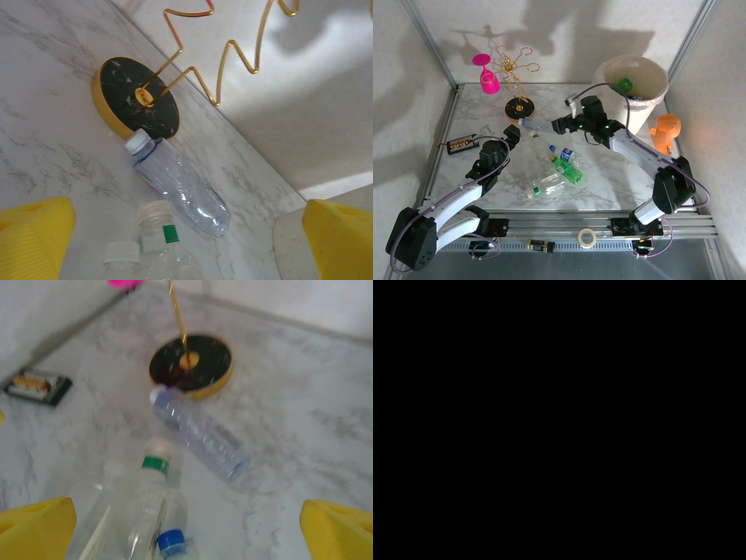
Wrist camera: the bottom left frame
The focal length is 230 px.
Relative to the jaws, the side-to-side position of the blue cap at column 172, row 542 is 17 mm left.
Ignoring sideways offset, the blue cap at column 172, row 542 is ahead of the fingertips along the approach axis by 102 mm.
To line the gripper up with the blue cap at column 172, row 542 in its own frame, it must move 152 mm down.
